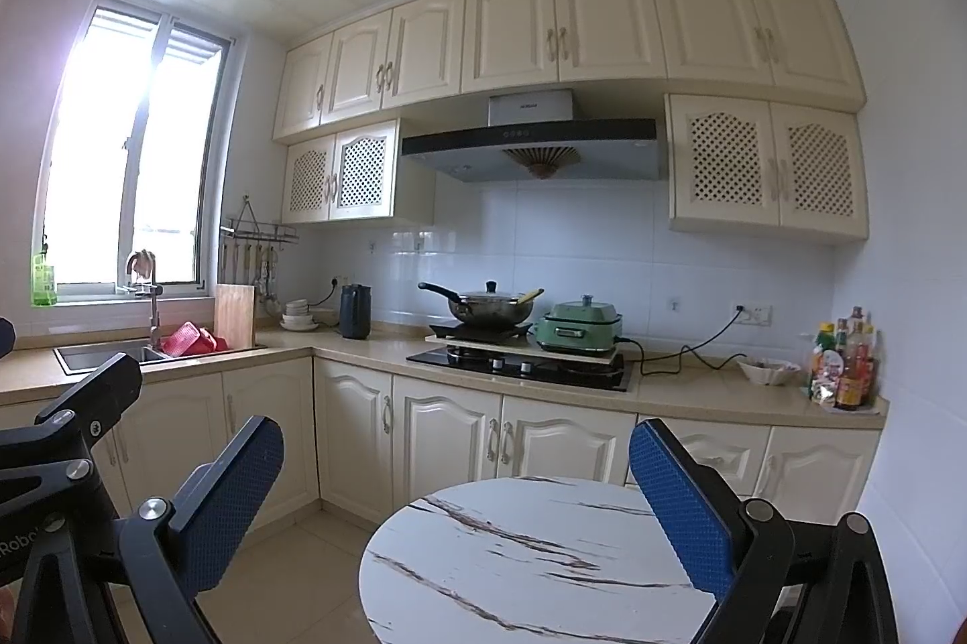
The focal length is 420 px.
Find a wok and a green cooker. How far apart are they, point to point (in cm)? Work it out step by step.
Wok: pixel (492, 307), depth ≈ 143.3 cm
Green cooker: pixel (583, 327), depth ≈ 119.7 cm
Gap in the image plane ≈ 25.8 cm
Depth gap = 143.3 - 119.7 = 23.6 cm
Straight-line distance = √(gap in the image plane² + depth gap²) = √(25.8² + 23.6²) = 35.0 cm
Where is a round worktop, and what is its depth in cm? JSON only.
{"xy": [526, 582], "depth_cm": 46.4}
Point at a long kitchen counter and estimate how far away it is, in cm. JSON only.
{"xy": [693, 394], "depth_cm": 108.2}
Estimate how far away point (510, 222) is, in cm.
179.6
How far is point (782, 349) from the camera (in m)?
1.241
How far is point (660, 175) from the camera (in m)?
1.449
